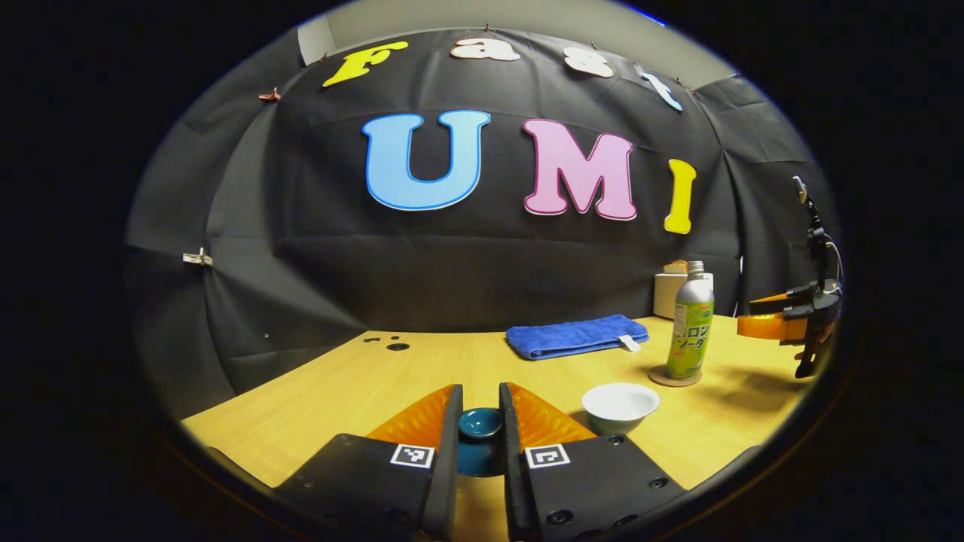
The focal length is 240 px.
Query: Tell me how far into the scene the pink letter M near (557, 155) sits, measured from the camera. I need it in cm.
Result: ~56.2 centimeters
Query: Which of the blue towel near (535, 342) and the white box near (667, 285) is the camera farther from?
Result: the white box
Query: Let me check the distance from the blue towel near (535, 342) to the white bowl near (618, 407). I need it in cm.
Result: ~31.4 centimeters
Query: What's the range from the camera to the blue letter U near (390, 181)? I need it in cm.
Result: ~53.6 centimeters
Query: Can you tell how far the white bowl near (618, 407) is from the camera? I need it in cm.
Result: ~19.4 centimeters
